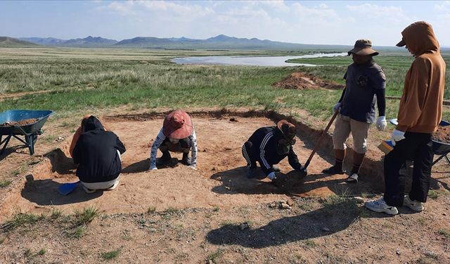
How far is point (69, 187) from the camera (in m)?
4.809
